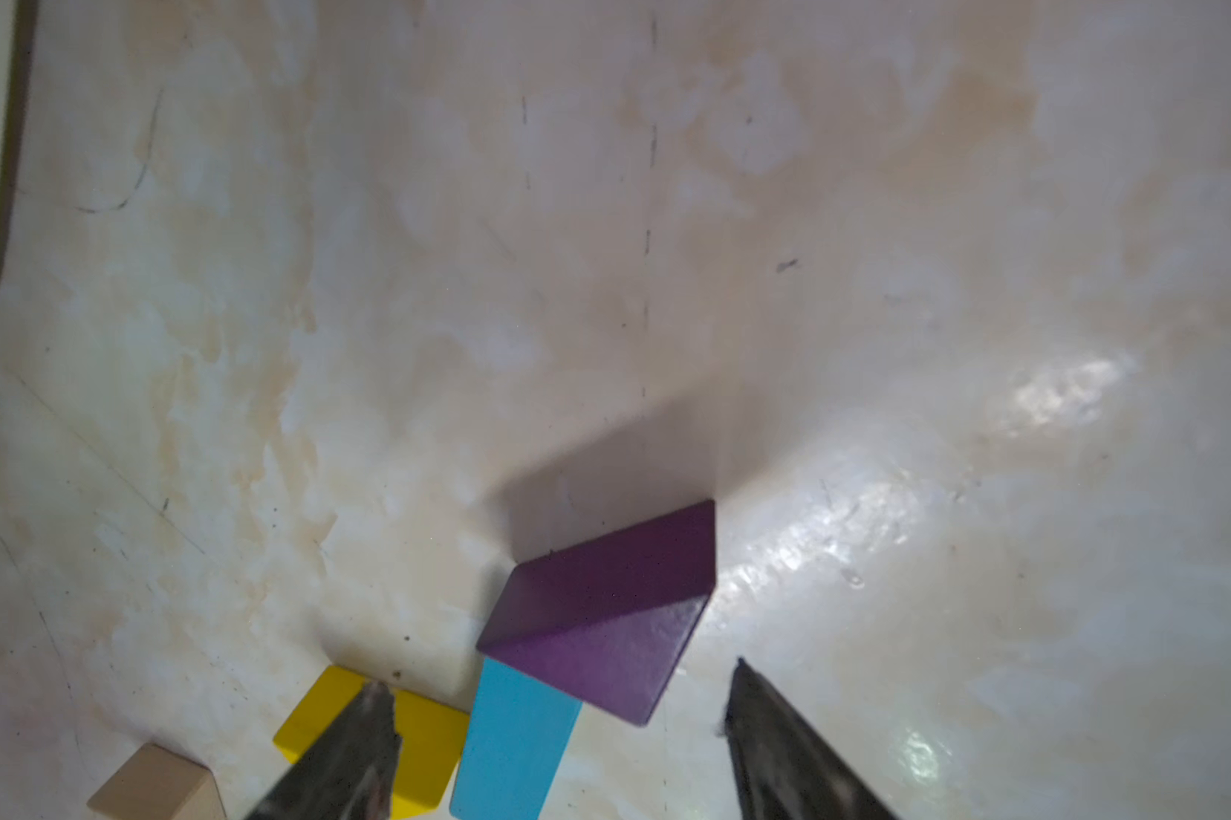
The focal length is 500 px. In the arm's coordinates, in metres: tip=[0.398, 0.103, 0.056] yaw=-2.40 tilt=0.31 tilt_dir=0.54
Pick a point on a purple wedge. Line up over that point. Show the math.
Purple wedge: pixel (598, 617)
Going straight down, the gripper lands at: (588, 647)
Gap right in the image ≈ 0.003 m
Gap up in the image ≈ 0.007 m
Image right, in the arm's axes = (cos(yaw), sin(yaw)) = (cos(-2.40), sin(-2.40)) = (-0.737, -0.675)
Image up, in the arm's axes = (-sin(yaw), cos(yaw)) = (0.675, -0.737)
Move = gap right × image right + gap up × image up = 0.003 × (-0.737, -0.675) + 0.007 × (0.675, -0.737) = (0.003, -0.007) m
New position = tip + move = (0.398, 0.103) + (0.003, -0.007) = (0.401, 0.096) m
Distance to move = √(0.003² + (-0.007)²) = 0.008 m
Lined up to begin with (within 0.02 m)? 0.008 < 0.02, so yes
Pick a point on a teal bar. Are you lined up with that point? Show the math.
Teal bar: pixel (515, 751)
Going straight down, the gripper lands at: (588, 647)
Gap right in the image ≈ -0.024 m
Gap up in the image ≈ -0.061 m
Image right, in the arm's axes = (cos(yaw), sin(yaw)) = (cos(-2.40), sin(-2.40)) = (-0.737, -0.675)
Image up, in the arm's axes = (-sin(yaw), cos(yaw)) = (0.675, -0.737)
Move = gap right × image right + gap up × image up = -0.024 × (-0.737, -0.675) + (-0.061) × (0.675, -0.737) = (-0.023, 0.061) m
New position = tip + move = (0.398, 0.103) + (-0.023, 0.061) = (0.375, 0.164) m
Distance to move = √((-0.023)² + 0.061²) = 0.065 m
Lined up (within 0.02 m)? 0.065 ≥ 0.02, so no
